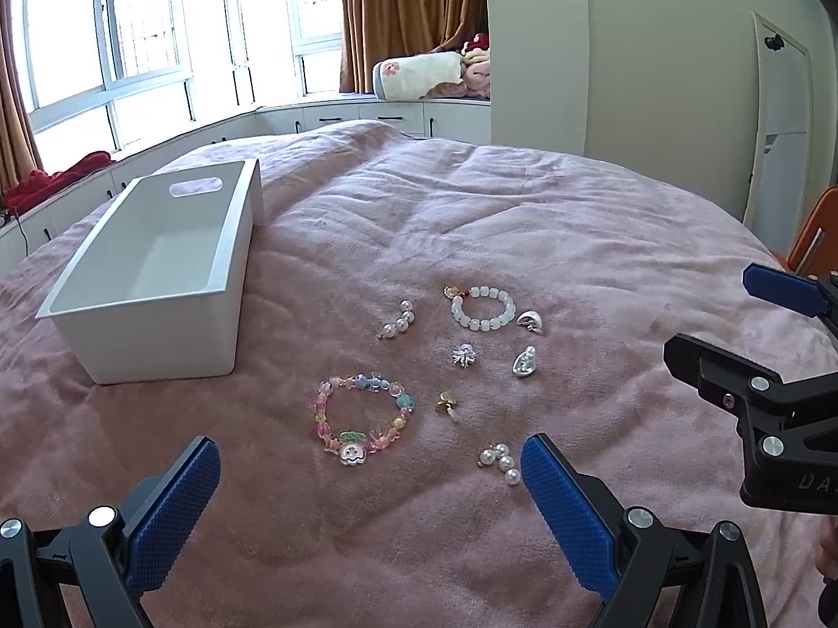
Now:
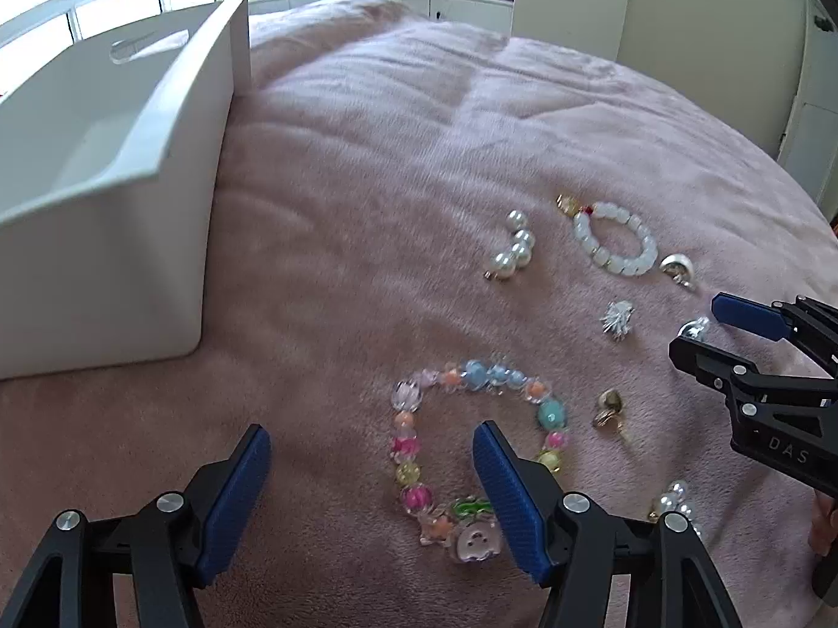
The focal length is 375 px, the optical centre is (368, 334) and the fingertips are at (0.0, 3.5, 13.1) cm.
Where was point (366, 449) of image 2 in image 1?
[304, 409]
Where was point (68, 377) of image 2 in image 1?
[159, 382]
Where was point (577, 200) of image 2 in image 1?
[458, 288]
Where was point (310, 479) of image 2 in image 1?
[277, 421]
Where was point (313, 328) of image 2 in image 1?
[288, 362]
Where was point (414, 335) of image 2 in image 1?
[333, 364]
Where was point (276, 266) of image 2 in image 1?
[272, 335]
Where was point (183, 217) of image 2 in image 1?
[229, 308]
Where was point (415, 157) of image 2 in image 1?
[357, 273]
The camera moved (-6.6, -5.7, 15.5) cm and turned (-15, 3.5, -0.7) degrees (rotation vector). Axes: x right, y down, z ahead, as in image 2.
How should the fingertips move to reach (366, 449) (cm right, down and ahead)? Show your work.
Same point in image 1: (304, 409)
Lens distortion: small
With the camera's turn undone = (304, 409) rotated by (15, -3.5, 0.7) degrees = (281, 309)
Disparity in y = 309 − 449 = -140 px
Pixels from centre = 309 − 334 = -25 px
Depth = (focal length × move down − pixels from centre × move ahead) / disparity = (375 × (-5.7) − (-25) × 15.5) / (-140) = (-2137.5 − (-387.5)) / (-140) = -1750 / (-140) = 12.5 cm
Right of the camera ≈ -0.1 cm
Down from the camera ≈ 4.0 cm
From the fingertips = (right, down, depth) − fingertips = (-0.1, 4.0, 12.5) − (0.0, 3.5, 13.1) = (-0.1, 0.5, -0.6) cm
Would closing now pinch that exact spot? yes
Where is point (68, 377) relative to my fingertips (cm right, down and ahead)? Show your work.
Same point in image 1: (159, 382)
Lens distortion: large, but it mostly cancels out here
With the camera's turn undone = (159, 382) rotated by (15, -3.5, 0.7) degrees = (127, 280)
Disparity in y = 280 − 377 = -97 px
Pixels from centre = 280 − 334 = -54 px
Depth = (focal length × move down − pixels from centre × move ahead) / disparity = (375 × (-5.7) − (-54) × 15.5) / (-97) = (-2137.5 − (-837)) / (-97) = -1300.5 / (-97) = 13.4 cm
Right of the camera ≈ -14.1 cm
Down from the camera ≈ 2.0 cm
From the fingertips = (right, down, depth) − fingertips = (-14.1, 2.0, 13.4) − (0.0, 3.5, 13.1) = (-14.1, -1.5, 0.3) cm
Would closing now pinch that exact spot? no
